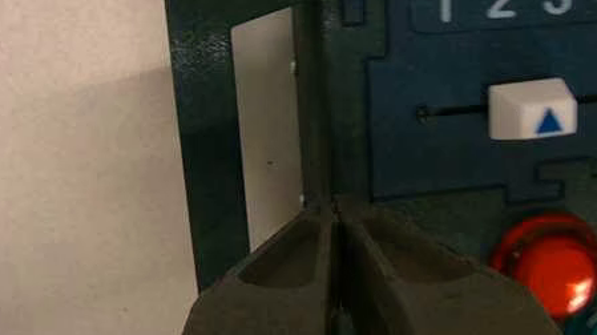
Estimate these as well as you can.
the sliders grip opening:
21 millimeters
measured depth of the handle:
144 millimeters
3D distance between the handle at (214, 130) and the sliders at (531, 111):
77 millimeters
